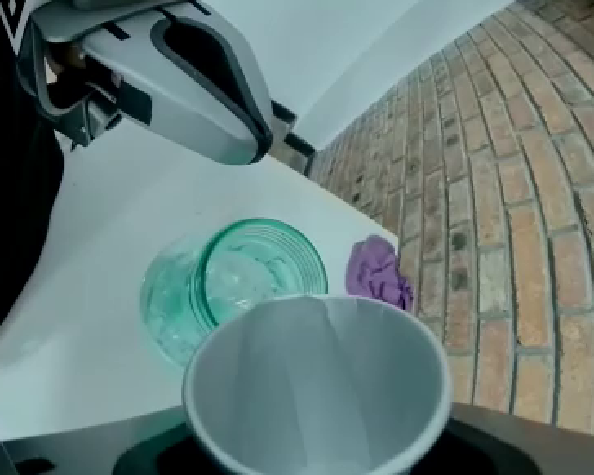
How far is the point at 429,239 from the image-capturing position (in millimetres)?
467

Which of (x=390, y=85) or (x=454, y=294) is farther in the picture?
(x=390, y=85)

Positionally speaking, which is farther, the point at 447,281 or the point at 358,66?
the point at 358,66

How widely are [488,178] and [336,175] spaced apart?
0.720m

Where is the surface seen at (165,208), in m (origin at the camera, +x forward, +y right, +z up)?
(0.323, -0.179, 0.043)

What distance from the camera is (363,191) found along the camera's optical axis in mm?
807

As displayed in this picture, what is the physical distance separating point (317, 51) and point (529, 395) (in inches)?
54.86

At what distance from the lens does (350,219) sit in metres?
0.482

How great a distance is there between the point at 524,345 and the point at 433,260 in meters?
0.230

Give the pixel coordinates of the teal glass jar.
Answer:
[227,281]

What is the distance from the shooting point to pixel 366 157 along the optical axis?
0.903 metres

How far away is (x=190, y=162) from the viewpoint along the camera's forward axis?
0.360 metres

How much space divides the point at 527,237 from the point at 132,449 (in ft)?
1.554

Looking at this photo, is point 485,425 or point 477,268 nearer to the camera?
point 485,425

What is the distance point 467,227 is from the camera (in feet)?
1.304

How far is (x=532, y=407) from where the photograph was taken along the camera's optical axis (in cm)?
17.9

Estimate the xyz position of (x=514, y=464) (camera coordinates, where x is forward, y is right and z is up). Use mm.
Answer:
(30, 52, -53)

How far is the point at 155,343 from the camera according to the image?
26.2 cm
